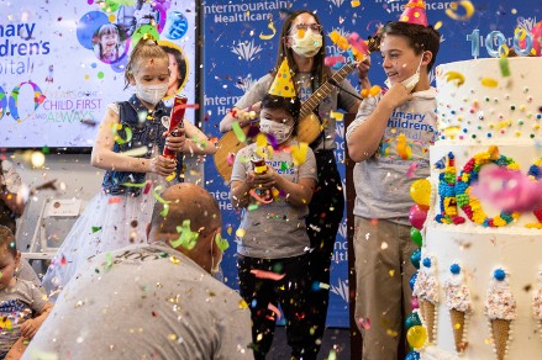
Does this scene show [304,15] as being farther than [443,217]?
Yes

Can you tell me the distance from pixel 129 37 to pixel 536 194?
4210 millimetres

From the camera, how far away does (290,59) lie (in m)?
3.29

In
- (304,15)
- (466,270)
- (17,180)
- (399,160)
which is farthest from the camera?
(17,180)

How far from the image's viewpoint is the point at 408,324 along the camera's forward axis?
92.4 inches

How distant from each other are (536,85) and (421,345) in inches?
32.3

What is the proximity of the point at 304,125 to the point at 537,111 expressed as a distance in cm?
140

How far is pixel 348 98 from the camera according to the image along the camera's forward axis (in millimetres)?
3302

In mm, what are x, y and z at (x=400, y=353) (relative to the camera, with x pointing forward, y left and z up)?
(2744, -504, -676)

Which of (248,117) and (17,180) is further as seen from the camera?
(17,180)

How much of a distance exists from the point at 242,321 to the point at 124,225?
4.37 ft

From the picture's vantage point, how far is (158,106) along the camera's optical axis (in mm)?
2866

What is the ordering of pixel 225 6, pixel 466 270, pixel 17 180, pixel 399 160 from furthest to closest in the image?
pixel 225 6 > pixel 17 180 > pixel 399 160 > pixel 466 270

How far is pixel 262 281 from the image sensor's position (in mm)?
3100

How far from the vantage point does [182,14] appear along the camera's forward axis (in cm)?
528

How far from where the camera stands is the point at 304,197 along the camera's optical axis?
303 centimetres

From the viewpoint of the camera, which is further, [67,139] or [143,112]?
[67,139]

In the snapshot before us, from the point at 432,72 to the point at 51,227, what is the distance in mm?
3090

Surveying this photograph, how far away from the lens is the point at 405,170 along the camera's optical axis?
2617 mm

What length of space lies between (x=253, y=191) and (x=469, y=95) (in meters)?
1.30

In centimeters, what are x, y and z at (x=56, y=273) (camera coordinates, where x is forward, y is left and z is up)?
(317, 100, -44)

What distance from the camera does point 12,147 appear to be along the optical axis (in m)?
5.47

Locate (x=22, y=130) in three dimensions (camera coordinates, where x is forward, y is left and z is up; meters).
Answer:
(5.49, 2.03, 0.41)
